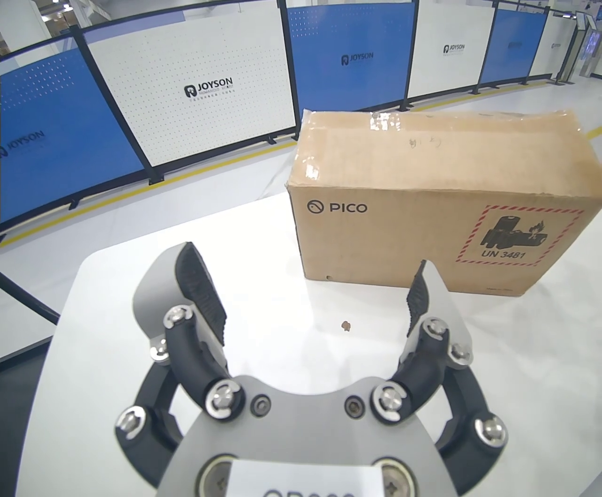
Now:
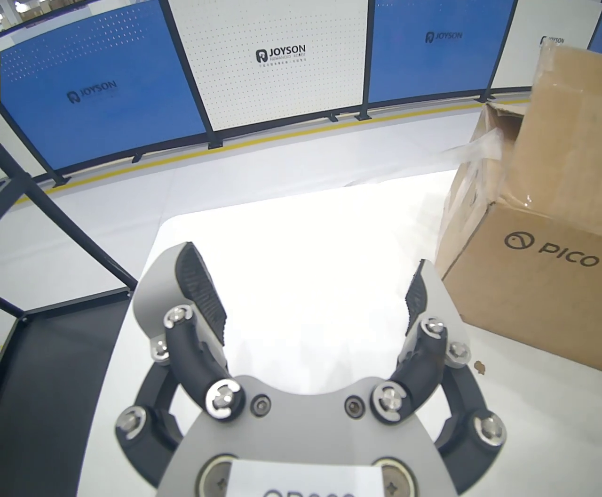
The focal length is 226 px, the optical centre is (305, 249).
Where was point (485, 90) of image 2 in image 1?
[403, 100]
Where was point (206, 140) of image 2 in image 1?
[145, 176]
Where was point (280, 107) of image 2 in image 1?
[217, 137]
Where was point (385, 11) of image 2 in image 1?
[301, 41]
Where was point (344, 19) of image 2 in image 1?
[263, 52]
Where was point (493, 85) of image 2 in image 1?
[409, 95]
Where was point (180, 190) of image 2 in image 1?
[123, 230]
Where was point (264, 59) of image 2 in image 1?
[193, 94]
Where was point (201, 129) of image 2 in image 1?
[139, 166]
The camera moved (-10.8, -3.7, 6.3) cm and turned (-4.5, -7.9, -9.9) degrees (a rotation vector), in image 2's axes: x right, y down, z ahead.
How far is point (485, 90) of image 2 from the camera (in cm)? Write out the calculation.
Same point in image 1: (403, 100)
Lens distortion: too large to triangulate
Depth ≈ 238.0 cm
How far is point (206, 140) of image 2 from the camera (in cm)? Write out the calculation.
Same point in image 1: (145, 176)
Lens distortion: too large to triangulate
Depth ≈ 204.5 cm
